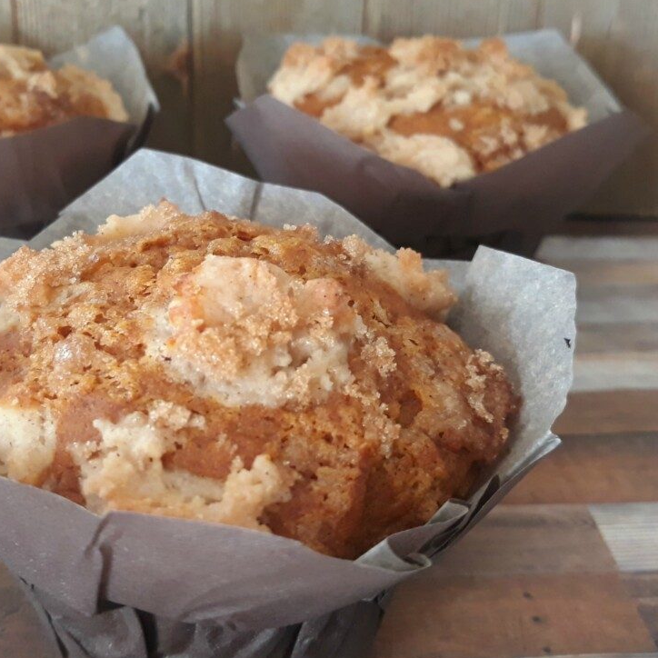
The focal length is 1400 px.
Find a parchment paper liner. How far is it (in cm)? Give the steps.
Pixel: (413, 194)
Edges: (241, 145), (613, 168)
Apparent size = sqrt((613 - 241)**2 + (168 - 145)**2) = 373 px
Real size ~ 8.3 cm
Distance = focal length * real size / apparent size = 1400 * 8.3 / 373 = 31.2 cm
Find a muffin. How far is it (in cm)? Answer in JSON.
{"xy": [227, 378], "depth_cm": 21.0}
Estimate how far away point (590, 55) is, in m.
0.369
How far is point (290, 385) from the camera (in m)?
0.211
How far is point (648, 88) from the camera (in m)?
0.372
